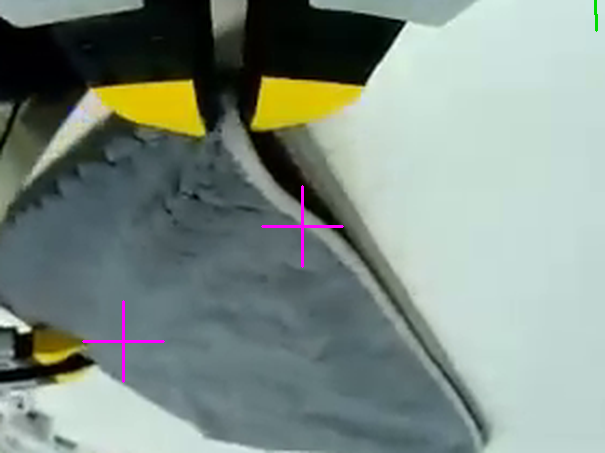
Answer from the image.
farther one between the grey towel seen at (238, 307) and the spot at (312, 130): The grey towel seen at (238, 307)
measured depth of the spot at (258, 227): 16.5 centimetres
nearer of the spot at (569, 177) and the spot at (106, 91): The spot at (106, 91)
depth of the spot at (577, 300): 17.3 centimetres
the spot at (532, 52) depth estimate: 10.9 centimetres
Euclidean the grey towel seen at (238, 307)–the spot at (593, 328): 17.3 centimetres
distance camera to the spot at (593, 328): 18.2 centimetres
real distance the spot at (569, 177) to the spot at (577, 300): 6.8 centimetres
